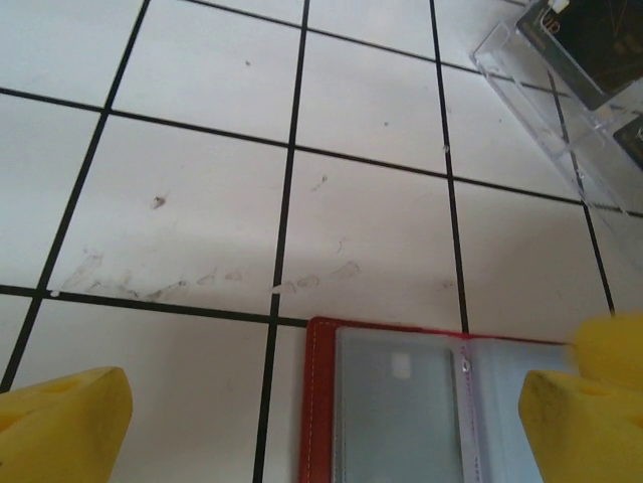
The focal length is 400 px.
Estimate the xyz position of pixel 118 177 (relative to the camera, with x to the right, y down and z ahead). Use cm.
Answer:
(-9.9, -3.3, 19.5)

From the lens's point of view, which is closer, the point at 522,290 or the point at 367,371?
the point at 367,371

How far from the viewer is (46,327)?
0.16m

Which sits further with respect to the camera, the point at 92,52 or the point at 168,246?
the point at 92,52

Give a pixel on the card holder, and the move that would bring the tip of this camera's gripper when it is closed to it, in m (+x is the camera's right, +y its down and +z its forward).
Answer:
(402, 403), offset (0.037, 0.039, 0.088)

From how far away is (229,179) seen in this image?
209mm

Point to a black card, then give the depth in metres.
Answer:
(603,30), 0.258 metres

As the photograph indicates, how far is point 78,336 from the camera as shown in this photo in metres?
0.16

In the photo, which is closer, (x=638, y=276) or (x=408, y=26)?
(x=638, y=276)

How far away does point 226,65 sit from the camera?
0.786 feet

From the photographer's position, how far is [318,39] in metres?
0.27

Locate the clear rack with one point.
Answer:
[563, 91]

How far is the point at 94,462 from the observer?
0.269 ft

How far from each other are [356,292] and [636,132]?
22.0cm

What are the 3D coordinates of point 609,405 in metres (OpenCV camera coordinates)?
(0.053, 0.029, 0.072)

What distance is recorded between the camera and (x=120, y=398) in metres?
0.09

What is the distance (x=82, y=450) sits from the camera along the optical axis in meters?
0.08

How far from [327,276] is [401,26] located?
0.21 m
